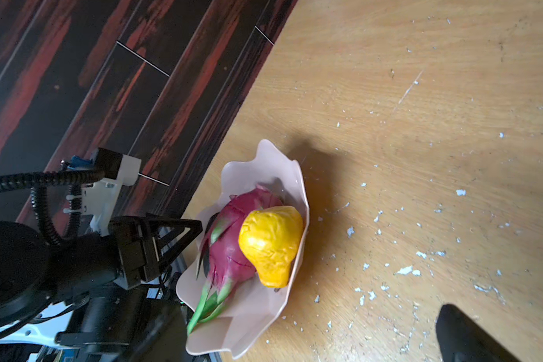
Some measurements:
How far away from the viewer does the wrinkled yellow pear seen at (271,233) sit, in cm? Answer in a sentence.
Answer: Seen from the camera, the wrinkled yellow pear seen at (271,233) lies at a depth of 25.4 centimetres.
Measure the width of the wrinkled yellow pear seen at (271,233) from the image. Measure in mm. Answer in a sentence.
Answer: The width across the wrinkled yellow pear seen at (271,233) works out to 61 millimetres.
